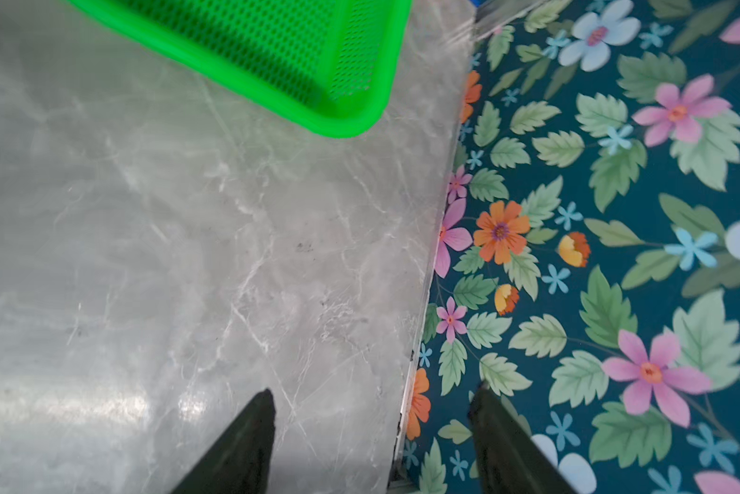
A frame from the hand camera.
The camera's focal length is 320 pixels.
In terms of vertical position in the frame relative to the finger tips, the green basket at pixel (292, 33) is further up.
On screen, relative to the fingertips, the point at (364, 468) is lower.
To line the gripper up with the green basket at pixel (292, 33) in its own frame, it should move 3 in left and 4 in up.
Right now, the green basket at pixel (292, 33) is 14 in from the gripper tips.
